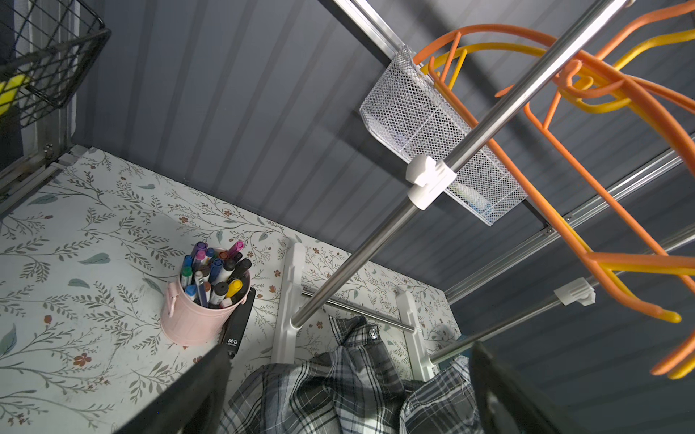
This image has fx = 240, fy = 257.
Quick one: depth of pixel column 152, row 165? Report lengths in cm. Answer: 51.4 cm
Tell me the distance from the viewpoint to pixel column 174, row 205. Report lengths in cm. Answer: 49.4 cm
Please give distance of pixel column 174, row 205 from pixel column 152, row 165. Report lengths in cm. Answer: 10.4 cm
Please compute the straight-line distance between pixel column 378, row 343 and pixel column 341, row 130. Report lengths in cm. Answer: 38.2 cm
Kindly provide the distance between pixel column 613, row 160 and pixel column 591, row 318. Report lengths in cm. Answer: 39.8 cm
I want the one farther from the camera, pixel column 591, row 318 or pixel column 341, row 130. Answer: pixel column 591, row 318
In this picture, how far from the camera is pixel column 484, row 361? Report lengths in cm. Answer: 8.4 cm
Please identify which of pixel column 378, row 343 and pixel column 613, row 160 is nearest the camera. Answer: pixel column 378, row 343
